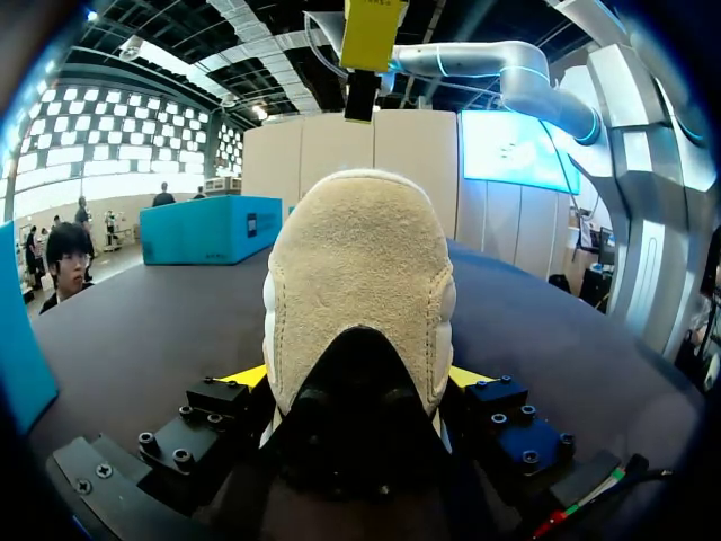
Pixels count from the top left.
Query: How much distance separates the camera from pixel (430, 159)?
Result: 198.8cm
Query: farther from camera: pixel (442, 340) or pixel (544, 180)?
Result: Pixel (544, 180)
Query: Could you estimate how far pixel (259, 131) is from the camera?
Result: 220.8cm
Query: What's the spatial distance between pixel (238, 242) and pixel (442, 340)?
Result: 46.9cm
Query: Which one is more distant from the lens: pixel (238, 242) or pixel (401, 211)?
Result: Pixel (238, 242)
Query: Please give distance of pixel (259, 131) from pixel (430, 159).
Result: 192.1cm
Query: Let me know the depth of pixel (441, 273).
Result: 9.0cm
